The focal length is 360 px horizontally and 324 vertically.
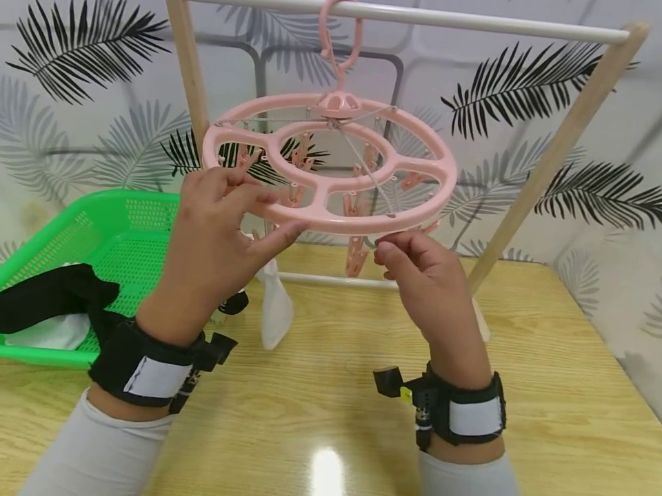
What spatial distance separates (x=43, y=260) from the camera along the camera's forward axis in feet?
1.755

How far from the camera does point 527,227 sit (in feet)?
2.329

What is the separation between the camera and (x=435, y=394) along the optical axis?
12.53 inches

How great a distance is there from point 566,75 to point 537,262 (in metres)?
0.414

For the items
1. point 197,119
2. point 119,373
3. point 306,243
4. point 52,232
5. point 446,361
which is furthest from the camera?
point 306,243

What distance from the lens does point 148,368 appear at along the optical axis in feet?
0.834

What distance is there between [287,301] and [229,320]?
14.4 centimetres

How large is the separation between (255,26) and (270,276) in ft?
1.150

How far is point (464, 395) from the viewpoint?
0.303 m

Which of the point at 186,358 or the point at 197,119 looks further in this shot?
the point at 197,119

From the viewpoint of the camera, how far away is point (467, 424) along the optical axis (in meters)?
0.304

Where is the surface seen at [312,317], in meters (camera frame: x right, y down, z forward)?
(-0.030, 0.125, 0.578)

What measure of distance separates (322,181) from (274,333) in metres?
0.226

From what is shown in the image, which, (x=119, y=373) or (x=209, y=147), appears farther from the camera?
(x=209, y=147)

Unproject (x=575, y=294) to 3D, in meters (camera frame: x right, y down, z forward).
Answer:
(0.457, 0.096, 0.678)

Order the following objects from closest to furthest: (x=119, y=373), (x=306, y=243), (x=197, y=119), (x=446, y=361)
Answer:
1. (x=119, y=373)
2. (x=446, y=361)
3. (x=197, y=119)
4. (x=306, y=243)

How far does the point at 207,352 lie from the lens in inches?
11.71

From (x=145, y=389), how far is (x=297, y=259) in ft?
1.535

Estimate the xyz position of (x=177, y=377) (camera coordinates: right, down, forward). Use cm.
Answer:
(-11.6, 10.8, 26.5)

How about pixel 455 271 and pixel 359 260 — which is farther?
pixel 359 260

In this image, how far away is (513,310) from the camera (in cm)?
64.0

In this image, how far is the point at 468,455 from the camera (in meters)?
0.312

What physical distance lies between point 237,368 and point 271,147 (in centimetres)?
33.6
